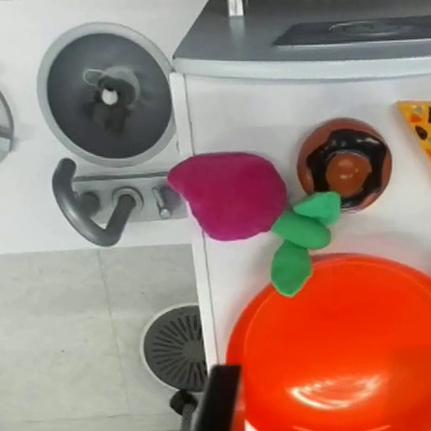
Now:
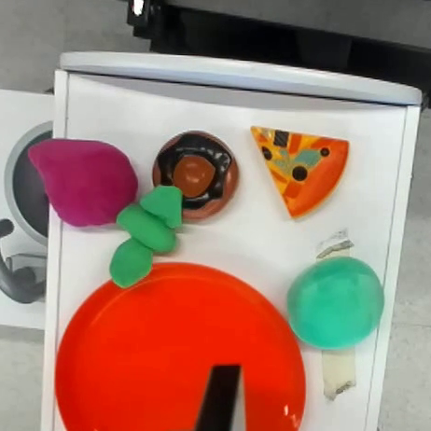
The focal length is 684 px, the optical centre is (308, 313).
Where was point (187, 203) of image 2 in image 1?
[344, 203]
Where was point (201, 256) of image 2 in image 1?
[352, 240]
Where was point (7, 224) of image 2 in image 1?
[69, 163]
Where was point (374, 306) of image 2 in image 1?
out of view
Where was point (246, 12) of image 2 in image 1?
out of view
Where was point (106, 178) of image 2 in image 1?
[259, 196]
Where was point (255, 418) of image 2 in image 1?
[420, 375]
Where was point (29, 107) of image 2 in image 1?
[48, 14]
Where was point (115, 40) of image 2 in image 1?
out of view
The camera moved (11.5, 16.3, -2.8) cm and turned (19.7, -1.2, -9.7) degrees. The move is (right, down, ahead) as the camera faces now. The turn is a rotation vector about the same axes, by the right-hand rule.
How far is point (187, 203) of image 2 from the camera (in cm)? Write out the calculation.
Same point in image 1: (344, 203)
Lens distortion: small
Without the rotation = (344, 203) rotated by (-19.7, 1.2, 9.7) degrees = (357, 448)
Shift in y = 448 - 203 = 245 px
Pixels from centre = 448 - 313 = 135 px
Depth = (focal length · move down - pixels from centre · move ahead) / shift = (684 · 16.3 - 135 · (-2.8)) / 245 = (11149.2 - (-378)) / 245 = 11527.2 / 245 = 47.0 cm
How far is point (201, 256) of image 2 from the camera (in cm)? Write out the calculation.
Same point in image 1: (352, 240)
Lens distortion: small
Without the rotation = (352, 240) rotated by (-19.7, 1.2, 9.7) degrees = (359, 488)
Shift in y = 488 - 256 = 232 px
Pixels from centre = 488 - 313 = 175 px
Depth = (focal length · move down - pixels from centre · move ahead) / shift = (684 · 16.3 - 175 · (-2.8)) / 232 = (11149.2 - (-490)) / 232 = 11639.2 / 232 = 50.2 cm
